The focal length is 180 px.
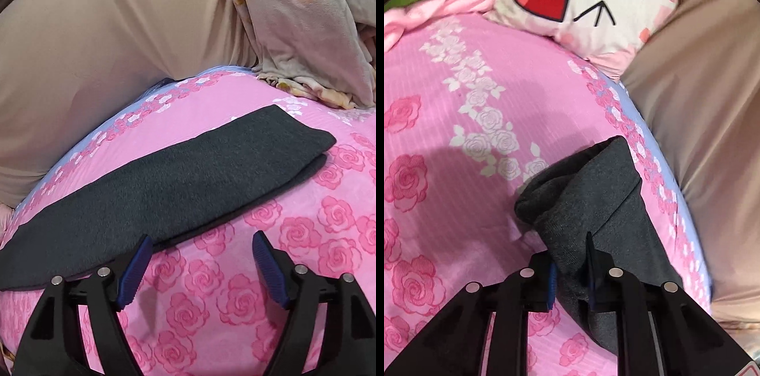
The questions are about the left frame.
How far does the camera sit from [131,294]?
71 millimetres

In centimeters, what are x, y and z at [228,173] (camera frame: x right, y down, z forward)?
(3.6, -1.3, 15.6)

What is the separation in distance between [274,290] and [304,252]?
43 mm

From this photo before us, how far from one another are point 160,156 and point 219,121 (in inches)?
3.84

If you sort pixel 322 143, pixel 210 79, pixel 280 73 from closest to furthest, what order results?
pixel 322 143
pixel 280 73
pixel 210 79

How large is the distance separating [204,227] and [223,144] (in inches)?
3.72

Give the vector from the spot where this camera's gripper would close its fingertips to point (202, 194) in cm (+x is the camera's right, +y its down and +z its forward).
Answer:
(0.2, -3.1, 2.4)

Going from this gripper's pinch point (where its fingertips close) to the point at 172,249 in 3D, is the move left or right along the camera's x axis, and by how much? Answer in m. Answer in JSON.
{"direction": "left", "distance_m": 0.023}

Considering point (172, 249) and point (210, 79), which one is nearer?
point (172, 249)

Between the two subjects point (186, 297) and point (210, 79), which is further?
point (210, 79)

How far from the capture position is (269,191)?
0.419 ft

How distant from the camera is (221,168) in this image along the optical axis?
0.163 metres

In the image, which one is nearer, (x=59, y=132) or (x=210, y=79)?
(x=210, y=79)

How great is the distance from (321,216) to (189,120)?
234 millimetres

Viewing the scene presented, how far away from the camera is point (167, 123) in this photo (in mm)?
295

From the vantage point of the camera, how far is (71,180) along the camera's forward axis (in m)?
0.329

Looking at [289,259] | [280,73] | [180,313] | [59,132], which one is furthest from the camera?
[59,132]

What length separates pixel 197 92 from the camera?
344 mm

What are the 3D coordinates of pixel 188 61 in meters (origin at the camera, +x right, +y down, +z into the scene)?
(-0.006, -0.349, 0.400)

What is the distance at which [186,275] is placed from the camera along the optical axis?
116mm

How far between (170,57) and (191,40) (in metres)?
0.074

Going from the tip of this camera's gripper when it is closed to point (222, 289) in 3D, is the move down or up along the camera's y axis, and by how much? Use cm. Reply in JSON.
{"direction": "down", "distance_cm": 2.9}

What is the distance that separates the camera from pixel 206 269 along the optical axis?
0.113 m

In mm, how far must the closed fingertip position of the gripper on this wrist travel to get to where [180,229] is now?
20

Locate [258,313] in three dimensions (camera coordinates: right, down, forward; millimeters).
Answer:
(40, 74, 79)

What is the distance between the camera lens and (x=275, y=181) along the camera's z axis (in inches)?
5.09

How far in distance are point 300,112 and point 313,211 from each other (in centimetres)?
15.0
